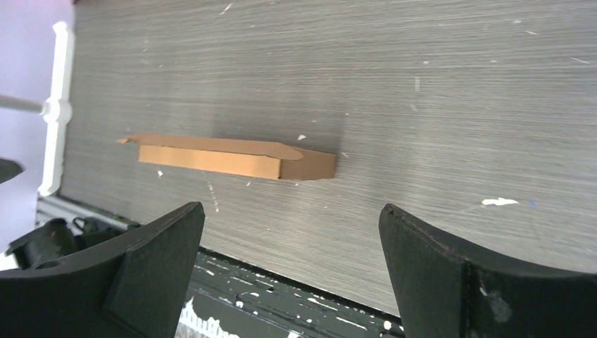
* **required lateral move for the cardboard located at [255, 158]:** left
* **viewer distance to the cardboard located at [255, 158] (m):** 0.278
